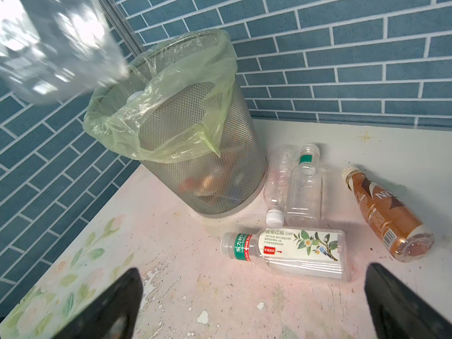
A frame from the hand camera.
Given the brown plastic bottle @ (407, 237) and the white bottle @ (302, 204), the farther one from the lens is the white bottle.
